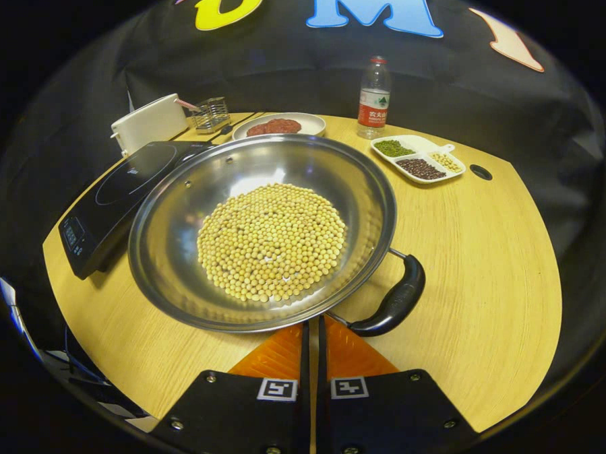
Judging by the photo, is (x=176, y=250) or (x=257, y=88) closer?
(x=176, y=250)

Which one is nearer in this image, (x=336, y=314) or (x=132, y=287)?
(x=336, y=314)

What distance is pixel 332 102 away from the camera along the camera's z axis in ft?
1.664

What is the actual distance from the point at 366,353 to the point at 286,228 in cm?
16.8

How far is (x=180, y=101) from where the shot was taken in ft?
1.361

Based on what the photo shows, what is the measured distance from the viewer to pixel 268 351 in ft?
0.314

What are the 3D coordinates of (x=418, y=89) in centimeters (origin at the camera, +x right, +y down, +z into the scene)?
(28.0, -39.0, 37.0)

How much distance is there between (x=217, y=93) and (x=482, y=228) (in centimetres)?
86.8

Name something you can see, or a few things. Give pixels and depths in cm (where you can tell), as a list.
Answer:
- bottle [372,89]: 33.0 cm
- black induction cooktop [113,190]
- wide steel pot [174,207]: 23.0 cm
- divided dish [416,161]: 33.2 cm
- white toaster [147,122]: 41.0 cm
- wire basket [211,114]

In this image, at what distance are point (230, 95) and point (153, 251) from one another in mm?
692

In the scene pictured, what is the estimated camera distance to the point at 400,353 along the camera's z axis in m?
0.145

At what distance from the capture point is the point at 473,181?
0.996 feet

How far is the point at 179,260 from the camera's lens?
0.659 ft

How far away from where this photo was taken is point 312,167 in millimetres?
262

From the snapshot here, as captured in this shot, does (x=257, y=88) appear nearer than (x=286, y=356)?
No

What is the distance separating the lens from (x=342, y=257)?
0.201 m

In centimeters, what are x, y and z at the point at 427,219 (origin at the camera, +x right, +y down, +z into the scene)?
(16.3, -1.2, 25.2)

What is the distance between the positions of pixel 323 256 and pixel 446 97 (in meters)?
0.534
